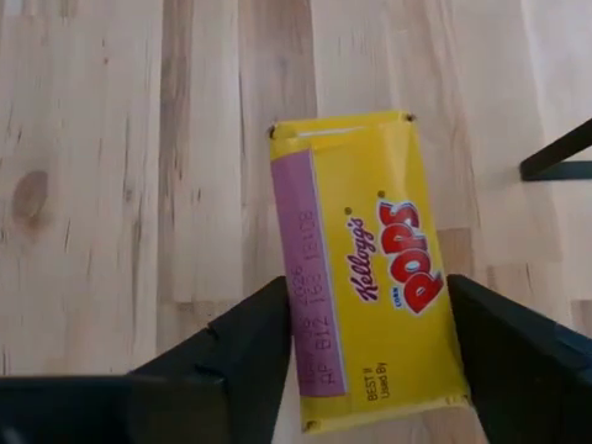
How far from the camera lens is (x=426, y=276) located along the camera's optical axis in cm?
8.6

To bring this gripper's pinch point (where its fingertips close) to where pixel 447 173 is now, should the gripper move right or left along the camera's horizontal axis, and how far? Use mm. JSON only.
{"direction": "right", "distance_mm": 65}

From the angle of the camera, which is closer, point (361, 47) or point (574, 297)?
point (574, 297)

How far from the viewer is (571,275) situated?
0.689 ft

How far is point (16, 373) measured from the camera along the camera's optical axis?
0.21m

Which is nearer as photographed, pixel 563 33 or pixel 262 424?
pixel 262 424

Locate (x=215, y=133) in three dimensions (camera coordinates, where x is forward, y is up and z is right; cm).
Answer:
(23.0, 5.0, -4.5)

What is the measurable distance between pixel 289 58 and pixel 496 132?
131 mm

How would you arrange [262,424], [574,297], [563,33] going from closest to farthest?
[262,424] < [574,297] < [563,33]

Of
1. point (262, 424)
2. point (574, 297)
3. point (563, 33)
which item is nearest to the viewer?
point (262, 424)

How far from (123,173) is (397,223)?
18.3 cm

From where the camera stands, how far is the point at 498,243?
215mm

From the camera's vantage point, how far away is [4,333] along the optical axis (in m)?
0.21

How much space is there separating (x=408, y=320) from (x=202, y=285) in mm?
149

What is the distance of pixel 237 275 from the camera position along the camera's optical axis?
8.47 inches

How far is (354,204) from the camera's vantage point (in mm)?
90

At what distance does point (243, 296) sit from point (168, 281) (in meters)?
0.04

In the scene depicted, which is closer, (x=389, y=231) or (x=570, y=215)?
(x=389, y=231)

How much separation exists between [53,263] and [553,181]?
0.28 metres

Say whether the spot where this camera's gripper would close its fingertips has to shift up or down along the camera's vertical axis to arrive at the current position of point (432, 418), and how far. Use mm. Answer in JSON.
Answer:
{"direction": "down", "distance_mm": 83}

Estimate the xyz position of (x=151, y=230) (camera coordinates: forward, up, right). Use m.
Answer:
(0.221, -0.004, -0.076)

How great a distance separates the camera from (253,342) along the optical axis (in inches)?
2.88

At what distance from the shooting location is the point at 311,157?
0.308 ft

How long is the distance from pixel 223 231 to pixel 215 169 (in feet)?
0.12

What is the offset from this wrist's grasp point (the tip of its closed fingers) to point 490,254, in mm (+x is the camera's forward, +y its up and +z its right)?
(106, 0, 87)

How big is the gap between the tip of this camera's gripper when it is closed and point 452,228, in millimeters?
129

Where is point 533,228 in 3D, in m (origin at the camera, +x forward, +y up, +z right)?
(0.216, -0.004, 0.136)
